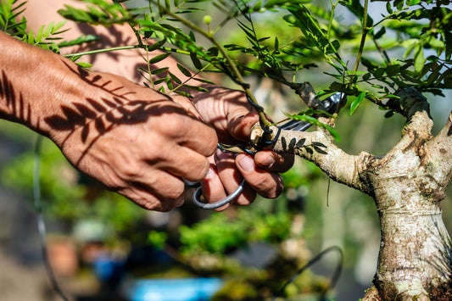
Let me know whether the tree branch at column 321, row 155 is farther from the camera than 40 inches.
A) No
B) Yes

A

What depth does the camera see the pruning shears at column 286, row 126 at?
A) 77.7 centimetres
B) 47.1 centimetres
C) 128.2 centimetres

B

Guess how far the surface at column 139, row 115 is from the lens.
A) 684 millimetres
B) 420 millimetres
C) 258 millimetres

B

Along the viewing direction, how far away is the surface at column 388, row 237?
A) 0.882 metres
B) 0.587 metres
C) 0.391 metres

C

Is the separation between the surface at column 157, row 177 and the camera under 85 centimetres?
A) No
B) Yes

B

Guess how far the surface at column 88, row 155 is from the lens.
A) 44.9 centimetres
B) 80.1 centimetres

A

